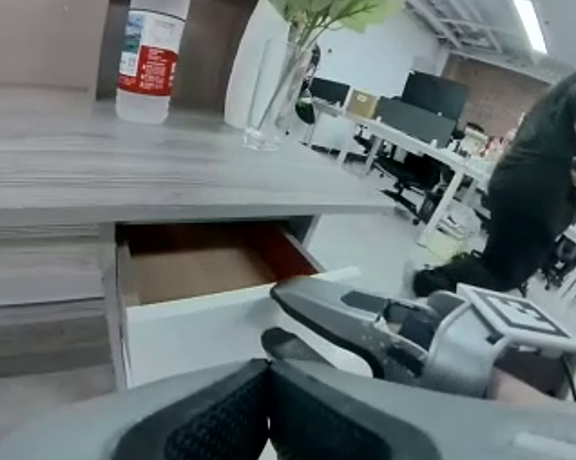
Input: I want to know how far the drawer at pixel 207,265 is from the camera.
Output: approx. 0.30 metres
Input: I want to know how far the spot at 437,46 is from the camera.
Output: approx. 4.34 metres
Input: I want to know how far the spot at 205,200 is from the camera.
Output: approx. 0.18 metres
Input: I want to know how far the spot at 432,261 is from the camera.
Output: approx. 2.06 metres
